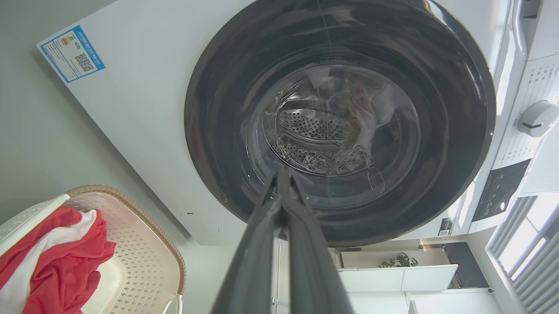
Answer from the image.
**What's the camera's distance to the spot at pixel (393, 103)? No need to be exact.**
0.31 m

